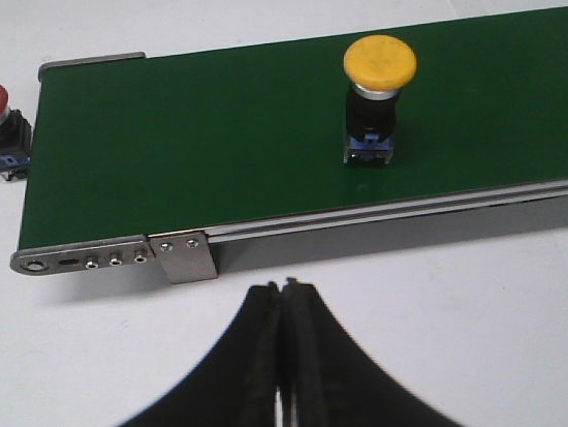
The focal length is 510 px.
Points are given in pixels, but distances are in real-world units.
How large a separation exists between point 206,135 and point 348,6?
25.7cm

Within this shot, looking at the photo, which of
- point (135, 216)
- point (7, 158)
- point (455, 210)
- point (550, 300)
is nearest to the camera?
point (135, 216)

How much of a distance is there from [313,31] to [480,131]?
0.726 ft

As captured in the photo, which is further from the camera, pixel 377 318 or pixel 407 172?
pixel 377 318

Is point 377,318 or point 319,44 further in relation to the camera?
point 319,44

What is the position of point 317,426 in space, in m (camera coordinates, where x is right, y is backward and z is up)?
(0.004, -0.068, -0.028)

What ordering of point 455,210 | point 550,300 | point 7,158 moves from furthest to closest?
point 7,158 → point 550,300 → point 455,210

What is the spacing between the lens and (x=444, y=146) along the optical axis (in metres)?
0.33

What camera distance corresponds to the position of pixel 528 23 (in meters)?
0.39

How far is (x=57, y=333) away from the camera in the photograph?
1.138 ft

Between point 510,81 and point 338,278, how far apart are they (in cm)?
18.5

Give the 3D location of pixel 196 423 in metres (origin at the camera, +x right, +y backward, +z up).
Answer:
(-0.011, -0.064, -0.026)

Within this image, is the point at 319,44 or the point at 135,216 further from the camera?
the point at 319,44

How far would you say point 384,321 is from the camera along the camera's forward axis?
13.71 inches

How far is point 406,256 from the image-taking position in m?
0.37

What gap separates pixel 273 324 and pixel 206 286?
26.6cm

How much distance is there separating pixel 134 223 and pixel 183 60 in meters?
0.14

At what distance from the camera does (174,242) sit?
0.31 meters

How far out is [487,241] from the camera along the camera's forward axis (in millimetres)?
376

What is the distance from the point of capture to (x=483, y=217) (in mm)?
386

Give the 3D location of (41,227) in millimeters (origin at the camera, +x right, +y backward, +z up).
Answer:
(-146, -307, -9)

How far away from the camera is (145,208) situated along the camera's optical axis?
312mm

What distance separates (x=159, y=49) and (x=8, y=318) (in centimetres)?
27.2
